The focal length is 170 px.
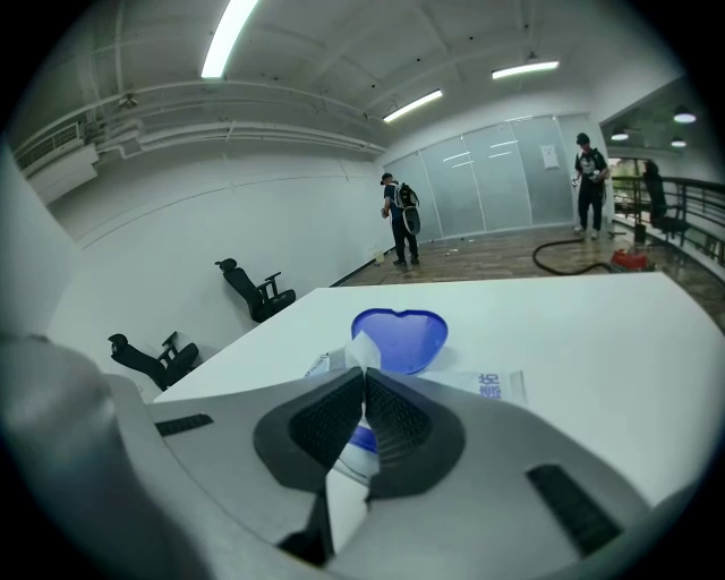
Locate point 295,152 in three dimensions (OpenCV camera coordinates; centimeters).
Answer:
(-125.1, -247.9, 251.5)

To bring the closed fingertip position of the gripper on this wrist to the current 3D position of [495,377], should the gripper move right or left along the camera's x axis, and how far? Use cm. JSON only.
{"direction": "right", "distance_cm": 10.9}

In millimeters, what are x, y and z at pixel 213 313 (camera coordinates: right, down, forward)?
(-1883, 316, 1730)

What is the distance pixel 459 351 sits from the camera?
0.534ft

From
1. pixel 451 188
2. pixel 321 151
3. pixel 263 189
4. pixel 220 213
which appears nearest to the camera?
pixel 220 213

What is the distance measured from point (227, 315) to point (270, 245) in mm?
1149

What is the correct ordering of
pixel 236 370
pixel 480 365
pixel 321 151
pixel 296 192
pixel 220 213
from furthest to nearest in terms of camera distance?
pixel 321 151, pixel 296 192, pixel 220 213, pixel 236 370, pixel 480 365

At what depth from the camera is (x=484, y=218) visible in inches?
125.77

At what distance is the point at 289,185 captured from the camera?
97.87 inches

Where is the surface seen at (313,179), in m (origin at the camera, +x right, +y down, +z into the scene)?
(-0.942, -2.030, 2.816)

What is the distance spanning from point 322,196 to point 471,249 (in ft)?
9.46

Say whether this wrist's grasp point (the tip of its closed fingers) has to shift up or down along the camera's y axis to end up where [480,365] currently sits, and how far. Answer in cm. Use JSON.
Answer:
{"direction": "down", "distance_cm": 2.1}

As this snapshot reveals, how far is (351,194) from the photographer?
3.51 m

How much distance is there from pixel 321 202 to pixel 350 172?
1.28m

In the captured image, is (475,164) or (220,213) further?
(475,164)

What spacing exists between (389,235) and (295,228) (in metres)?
2.56

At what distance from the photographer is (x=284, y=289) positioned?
2.46m

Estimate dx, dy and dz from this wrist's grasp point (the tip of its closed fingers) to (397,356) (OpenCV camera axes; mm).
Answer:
(39, 12, 49)

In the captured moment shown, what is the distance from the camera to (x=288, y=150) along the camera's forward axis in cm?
241.4

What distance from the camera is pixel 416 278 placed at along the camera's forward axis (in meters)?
2.31

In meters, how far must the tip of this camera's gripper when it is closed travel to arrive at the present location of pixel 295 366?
0.17

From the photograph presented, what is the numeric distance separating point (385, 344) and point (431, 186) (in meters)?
4.50

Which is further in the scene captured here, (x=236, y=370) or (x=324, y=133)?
(x=324, y=133)

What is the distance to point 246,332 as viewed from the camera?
2007 mm

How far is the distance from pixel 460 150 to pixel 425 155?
0.82 metres

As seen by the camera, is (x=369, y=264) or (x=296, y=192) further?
(x=369, y=264)

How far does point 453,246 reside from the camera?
10.352 feet
